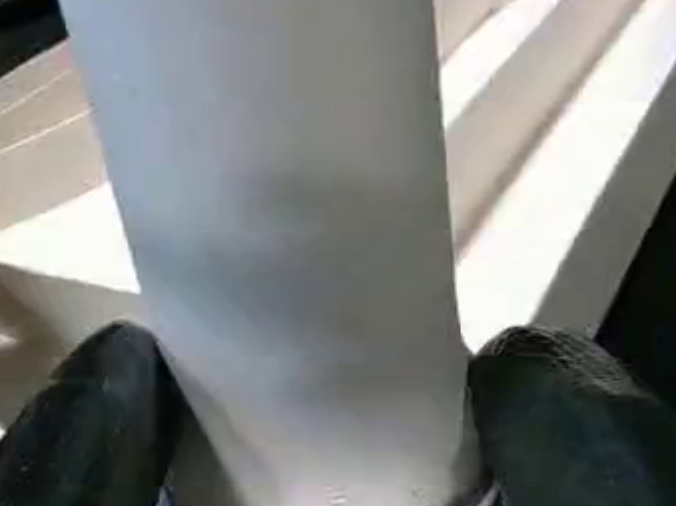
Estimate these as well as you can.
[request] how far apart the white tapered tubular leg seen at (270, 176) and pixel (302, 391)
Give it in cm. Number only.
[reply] 1.9
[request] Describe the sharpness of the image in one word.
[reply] blurry
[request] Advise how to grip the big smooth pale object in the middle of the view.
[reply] grip evenly from both sides
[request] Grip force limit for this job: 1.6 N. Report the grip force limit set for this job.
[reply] 1.6 N
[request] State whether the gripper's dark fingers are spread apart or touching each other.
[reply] spread apart
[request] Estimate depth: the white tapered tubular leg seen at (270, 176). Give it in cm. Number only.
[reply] 6.0
